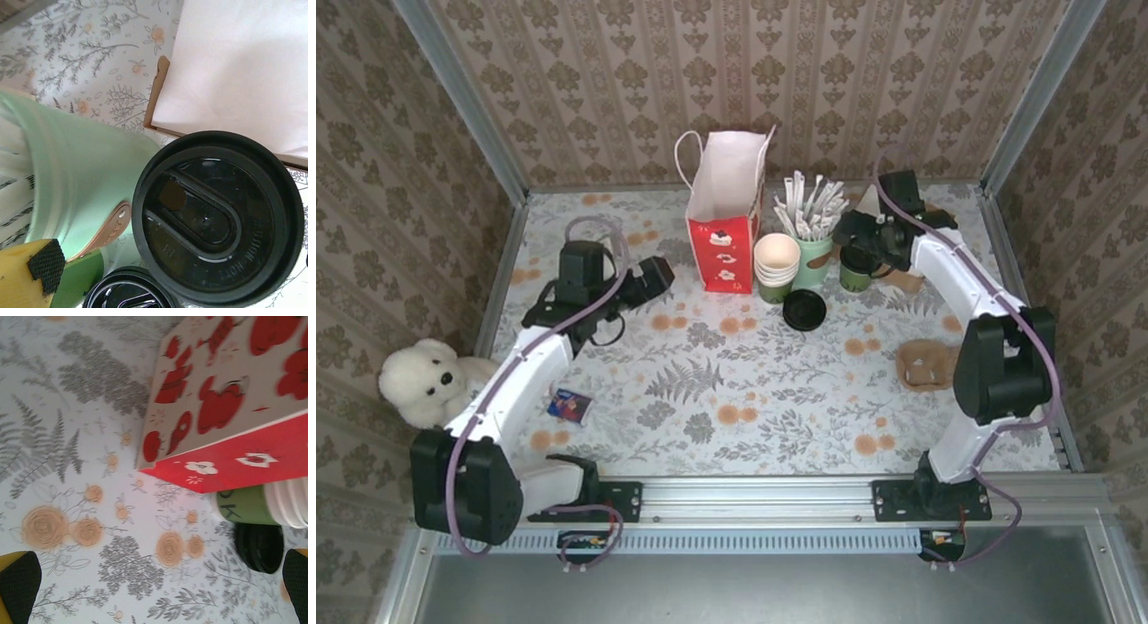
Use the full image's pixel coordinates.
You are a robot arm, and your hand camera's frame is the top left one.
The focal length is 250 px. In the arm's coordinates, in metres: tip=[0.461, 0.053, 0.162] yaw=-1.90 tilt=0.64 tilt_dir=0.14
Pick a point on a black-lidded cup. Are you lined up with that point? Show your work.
Black-lidded cup: pixel (216, 215)
Going straight down, the gripper lands at: (202, 236)
Error right in the picture ≈ 0.007 m
Error up in the picture ≈ 0.010 m
Picture right, in the arm's axes = (cos(yaw), sin(yaw)) = (cos(-1.90), sin(-1.90)) = (-0.323, -0.946)
Picture up, in the arm's axes = (-sin(yaw), cos(yaw)) = (0.946, -0.323)
Move = error right * picture right + error up * picture up = 0.007 * (-0.323, -0.946) + 0.010 * (0.946, -0.323) = (0.007, -0.010) m
Target = tip + move = (0.461, 0.053) + (0.007, -0.010) = (0.468, 0.043) m
Length of the move = sqrt(0.007^2 + (-0.010)^2) = 0.012 m
Lined up (within 0.02 m)? 0.012 < 0.02, so yes
